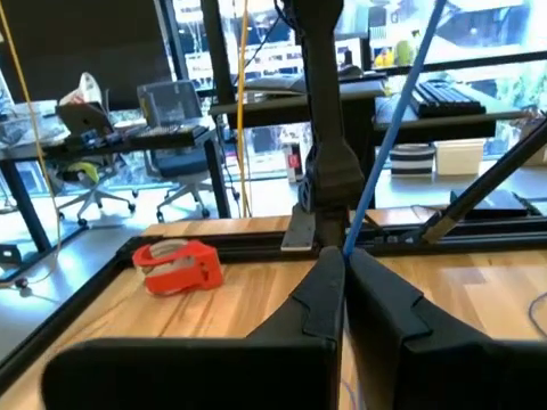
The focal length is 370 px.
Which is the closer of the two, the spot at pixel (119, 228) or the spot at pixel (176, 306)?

spot at pixel (176, 306)

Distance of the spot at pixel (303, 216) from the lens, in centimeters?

68

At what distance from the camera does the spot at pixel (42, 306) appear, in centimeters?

213

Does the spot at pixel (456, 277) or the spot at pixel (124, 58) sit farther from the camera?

spot at pixel (124, 58)

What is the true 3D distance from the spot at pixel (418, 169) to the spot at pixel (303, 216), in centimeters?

258

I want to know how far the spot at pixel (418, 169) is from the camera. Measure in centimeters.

297

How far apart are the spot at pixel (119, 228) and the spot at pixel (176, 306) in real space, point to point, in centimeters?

273

